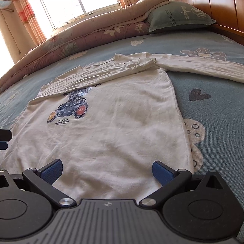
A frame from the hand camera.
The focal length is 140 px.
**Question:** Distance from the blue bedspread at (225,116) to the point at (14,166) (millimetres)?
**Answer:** My estimate is 374 mm.

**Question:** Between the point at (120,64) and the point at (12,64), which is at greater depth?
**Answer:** My answer is the point at (12,64).

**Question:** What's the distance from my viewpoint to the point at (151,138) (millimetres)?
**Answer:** Around 180 mm.

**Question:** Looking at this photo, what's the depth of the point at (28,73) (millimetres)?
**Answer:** 985 mm from the camera.

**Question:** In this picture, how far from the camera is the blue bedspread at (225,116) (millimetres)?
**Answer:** The blue bedspread at (225,116) sits about 165 mm away.

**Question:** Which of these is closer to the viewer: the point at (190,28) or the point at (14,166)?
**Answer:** The point at (14,166) is the nearer one.

